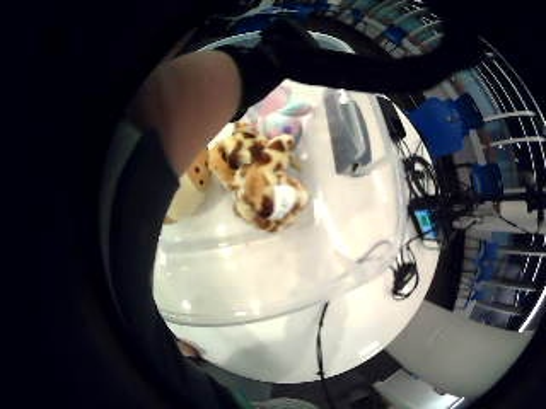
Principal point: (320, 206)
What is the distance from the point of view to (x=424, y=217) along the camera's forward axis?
0.978 feet

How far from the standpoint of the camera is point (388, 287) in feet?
1.01

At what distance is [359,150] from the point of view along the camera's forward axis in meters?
0.13

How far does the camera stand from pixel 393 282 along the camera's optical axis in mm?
315

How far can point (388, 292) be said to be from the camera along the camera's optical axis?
1.014ft

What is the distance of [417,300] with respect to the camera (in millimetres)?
346

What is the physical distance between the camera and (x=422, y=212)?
0.975ft

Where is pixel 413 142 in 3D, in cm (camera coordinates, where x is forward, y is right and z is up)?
(37.8, 32.2, 22.0)

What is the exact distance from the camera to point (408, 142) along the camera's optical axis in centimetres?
36.9

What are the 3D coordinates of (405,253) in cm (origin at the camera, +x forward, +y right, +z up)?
(33.3, 24.0, -13.2)

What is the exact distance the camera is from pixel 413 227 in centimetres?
34.8
